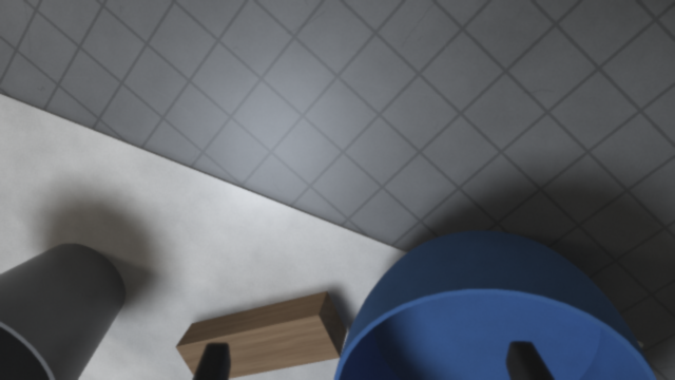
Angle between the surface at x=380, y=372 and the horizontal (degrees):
74
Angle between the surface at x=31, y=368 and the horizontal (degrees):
81
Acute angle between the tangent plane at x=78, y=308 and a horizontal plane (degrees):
81
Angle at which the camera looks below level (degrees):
63
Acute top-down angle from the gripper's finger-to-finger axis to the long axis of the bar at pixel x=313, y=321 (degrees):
24
